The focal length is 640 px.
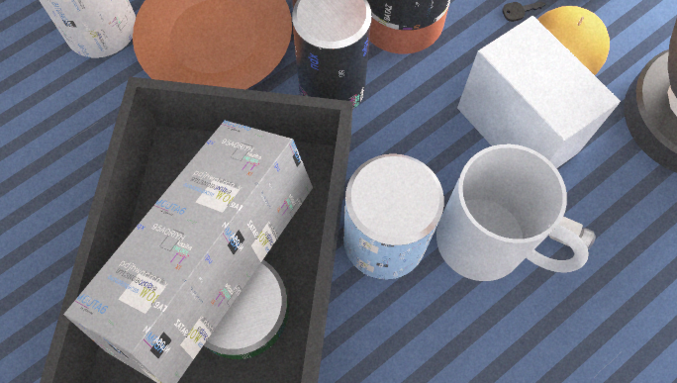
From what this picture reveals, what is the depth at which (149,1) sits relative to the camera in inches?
26.20

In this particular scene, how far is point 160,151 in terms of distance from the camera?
61.4 cm

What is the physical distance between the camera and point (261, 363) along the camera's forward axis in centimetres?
54.1

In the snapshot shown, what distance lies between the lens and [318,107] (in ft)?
1.810

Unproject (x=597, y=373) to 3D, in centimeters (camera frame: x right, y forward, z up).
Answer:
(21.5, 54.4, -15.1)

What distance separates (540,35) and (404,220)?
0.211 metres

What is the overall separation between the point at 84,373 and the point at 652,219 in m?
0.515

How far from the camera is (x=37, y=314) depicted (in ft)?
1.828

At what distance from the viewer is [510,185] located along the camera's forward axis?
555mm

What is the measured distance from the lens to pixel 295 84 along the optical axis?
2.121 feet

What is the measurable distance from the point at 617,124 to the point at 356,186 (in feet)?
0.984

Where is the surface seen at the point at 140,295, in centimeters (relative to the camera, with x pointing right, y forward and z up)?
(-14.1, 45.1, -7.4)

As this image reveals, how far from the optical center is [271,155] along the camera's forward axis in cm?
50.9

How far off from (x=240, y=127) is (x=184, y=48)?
16.8cm

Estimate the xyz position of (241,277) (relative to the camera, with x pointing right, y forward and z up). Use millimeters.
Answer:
(-77, 507, -68)

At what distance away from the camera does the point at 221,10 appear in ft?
2.216
